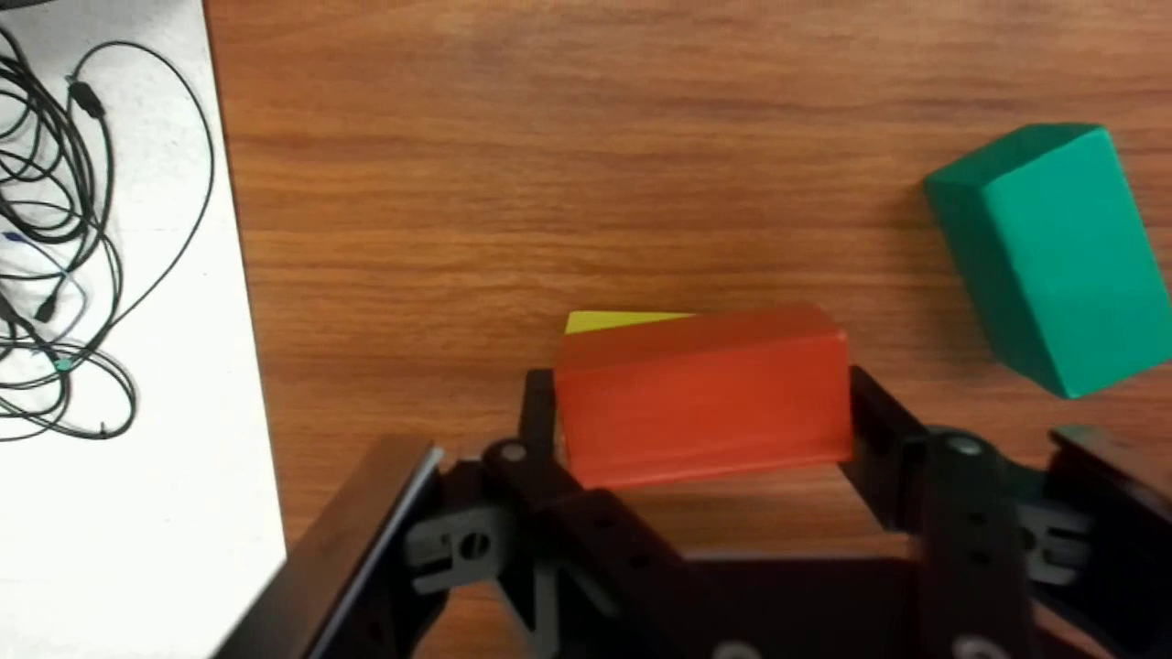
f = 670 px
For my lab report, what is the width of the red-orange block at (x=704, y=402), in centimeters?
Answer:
I'd estimate 3.8cm.
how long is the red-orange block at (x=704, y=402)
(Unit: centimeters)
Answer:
around 6.2cm
